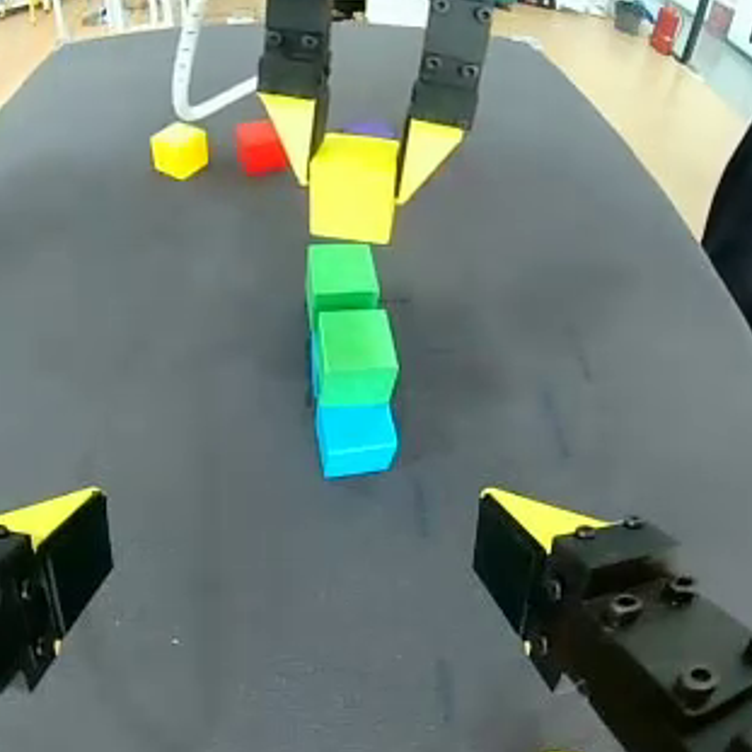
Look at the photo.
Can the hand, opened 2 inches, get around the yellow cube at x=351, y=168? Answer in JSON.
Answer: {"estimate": true}
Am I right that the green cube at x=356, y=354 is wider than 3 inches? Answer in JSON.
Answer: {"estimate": false}
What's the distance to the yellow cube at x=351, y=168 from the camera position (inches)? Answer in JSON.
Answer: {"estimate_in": 7}
